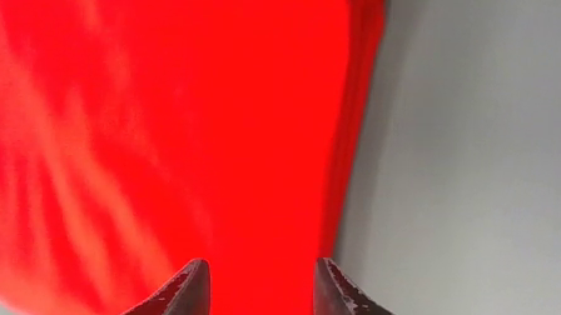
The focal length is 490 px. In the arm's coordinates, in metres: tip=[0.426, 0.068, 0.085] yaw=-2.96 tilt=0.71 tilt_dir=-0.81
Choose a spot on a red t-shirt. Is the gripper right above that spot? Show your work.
Red t-shirt: at (122, 98)
Where the gripper would land: (320, 216)
Gap right in the image ≈ -0.089 m
Gap up in the image ≈ 0.044 m
Image right, in the arm's axes = (cos(yaw), sin(yaw)) = (cos(-2.96), sin(-2.96)) = (-0.984, -0.181)
Image up, in the arm's axes = (-sin(yaw), cos(yaw)) = (0.181, -0.984)
Move = gap right × image right + gap up × image up = -0.089 × (-0.984, -0.181) + 0.044 × (0.181, -0.984) = (0.096, -0.027) m
Goal = tip + move = (0.426, 0.068) + (0.096, -0.027) = (0.522, 0.041) m
Distance to move = √(0.096² + (-0.027)²) = 0.100 m
Lined up (within 0.02 m)? 0.100 ≥ 0.02, so no
